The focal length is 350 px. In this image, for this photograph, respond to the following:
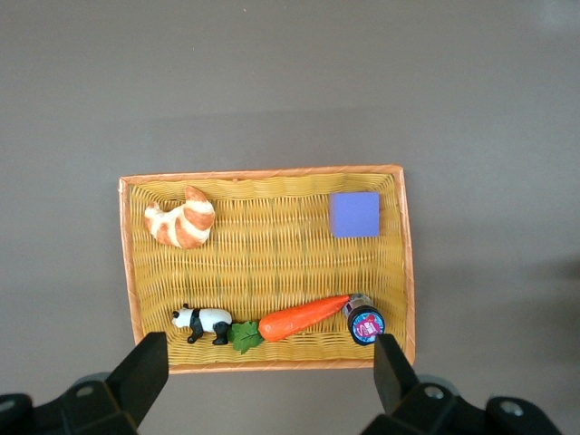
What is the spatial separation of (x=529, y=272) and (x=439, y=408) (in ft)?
1.850

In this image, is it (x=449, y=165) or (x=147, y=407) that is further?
(x=449, y=165)

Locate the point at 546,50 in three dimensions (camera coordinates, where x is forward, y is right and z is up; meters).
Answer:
(0.533, 0.388, 0.262)

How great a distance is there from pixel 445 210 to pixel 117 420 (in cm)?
54.3

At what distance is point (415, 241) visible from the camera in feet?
1.802

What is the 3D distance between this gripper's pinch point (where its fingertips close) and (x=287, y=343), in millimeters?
396

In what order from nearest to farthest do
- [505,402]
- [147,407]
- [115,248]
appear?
[505,402] → [147,407] → [115,248]

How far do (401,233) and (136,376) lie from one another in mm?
421

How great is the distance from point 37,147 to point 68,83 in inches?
4.33

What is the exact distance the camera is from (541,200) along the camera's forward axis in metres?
0.545

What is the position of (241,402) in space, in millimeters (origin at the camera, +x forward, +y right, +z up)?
(565, -83, -293)

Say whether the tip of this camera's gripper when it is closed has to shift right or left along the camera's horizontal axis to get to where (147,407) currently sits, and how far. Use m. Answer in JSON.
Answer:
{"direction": "left", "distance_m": 0.045}

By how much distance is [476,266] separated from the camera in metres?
0.551

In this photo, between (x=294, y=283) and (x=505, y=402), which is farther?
(x=294, y=283)

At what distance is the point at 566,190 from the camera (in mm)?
544

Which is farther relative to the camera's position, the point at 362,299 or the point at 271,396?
the point at 271,396

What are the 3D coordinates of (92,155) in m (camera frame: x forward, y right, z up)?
(0.544, -0.312, 0.103)

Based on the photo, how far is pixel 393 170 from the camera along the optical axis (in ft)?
1.575

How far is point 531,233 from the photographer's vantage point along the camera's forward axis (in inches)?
21.57

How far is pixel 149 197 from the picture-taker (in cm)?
51.6

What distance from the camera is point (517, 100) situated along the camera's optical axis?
1.762 feet

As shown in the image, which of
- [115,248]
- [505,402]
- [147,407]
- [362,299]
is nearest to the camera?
[505,402]

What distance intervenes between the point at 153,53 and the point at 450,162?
488mm

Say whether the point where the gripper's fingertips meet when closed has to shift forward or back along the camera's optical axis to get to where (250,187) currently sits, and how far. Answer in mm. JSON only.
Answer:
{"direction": "forward", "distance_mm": 343}

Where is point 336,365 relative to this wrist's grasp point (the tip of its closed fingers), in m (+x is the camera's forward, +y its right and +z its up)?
(0.329, 0.072, -0.141)

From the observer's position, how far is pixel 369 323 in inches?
18.28

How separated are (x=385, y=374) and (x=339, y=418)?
50.9 centimetres
